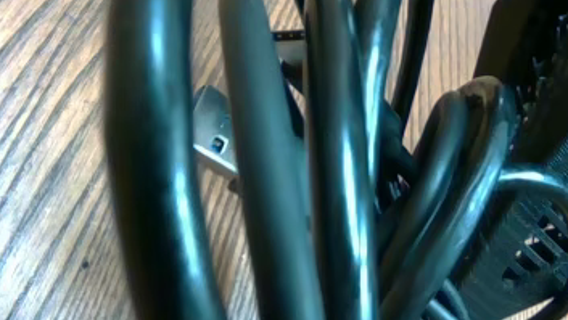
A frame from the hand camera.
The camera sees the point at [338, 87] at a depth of 70 millimetres.
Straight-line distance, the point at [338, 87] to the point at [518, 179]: 50 millimetres.
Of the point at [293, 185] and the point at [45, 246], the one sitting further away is the point at [45, 246].
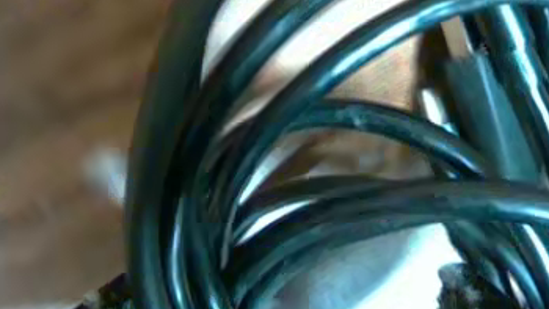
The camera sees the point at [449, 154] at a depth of 92 millimetres.
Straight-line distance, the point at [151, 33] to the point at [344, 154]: 43 millimetres.
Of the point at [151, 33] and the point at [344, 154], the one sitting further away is the point at [344, 154].
